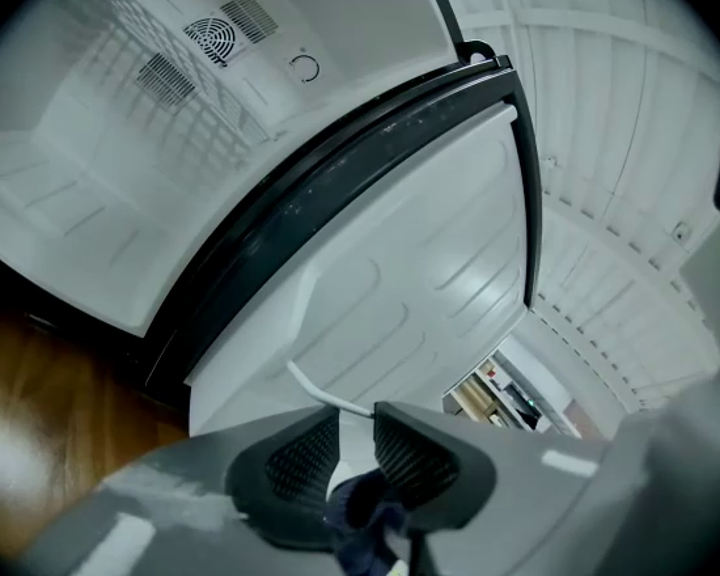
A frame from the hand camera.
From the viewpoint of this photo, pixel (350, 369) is 20.3 cm away.
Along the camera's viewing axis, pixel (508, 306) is 29.4 cm out.
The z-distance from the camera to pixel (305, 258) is 11.4 cm.
